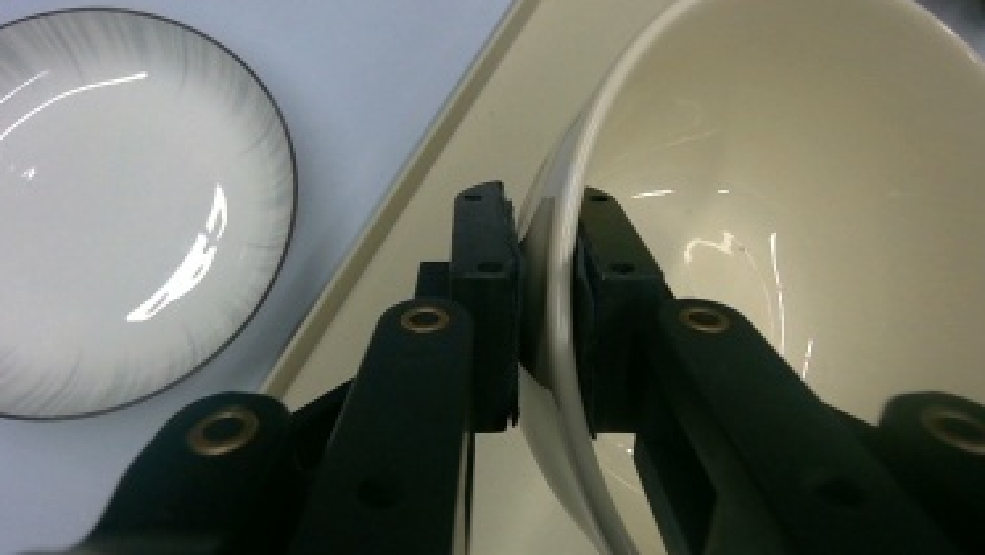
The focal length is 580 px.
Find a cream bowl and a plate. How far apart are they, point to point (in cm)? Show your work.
Cream bowl: pixel (804, 138), depth: about 16.2 cm
Plate: pixel (114, 173), depth: about 26.7 cm
Gap in the image plane: about 26.6 cm
Depth gap = 26.7 - 16.2 = 10.5 cm
Straight-line distance = sqrt(gap in the image plane^2 + depth gap^2) = sqrt(26.6^2 + 10.5^2) = 28.6 cm
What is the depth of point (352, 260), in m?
0.26
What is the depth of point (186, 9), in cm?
29.5
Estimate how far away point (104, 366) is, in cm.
24.4
